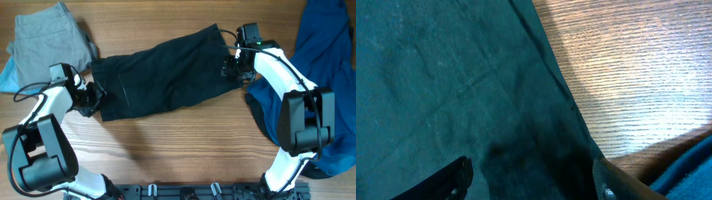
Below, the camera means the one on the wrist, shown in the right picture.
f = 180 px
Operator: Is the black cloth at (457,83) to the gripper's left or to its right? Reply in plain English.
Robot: In the photo, the black cloth at (457,83) is found to the left of the gripper.
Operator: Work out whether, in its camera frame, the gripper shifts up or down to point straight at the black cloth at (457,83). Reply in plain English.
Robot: For pointing at the black cloth at (457,83), the required shift in the wrist image is up.
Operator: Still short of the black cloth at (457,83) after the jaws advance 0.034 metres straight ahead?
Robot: Yes.
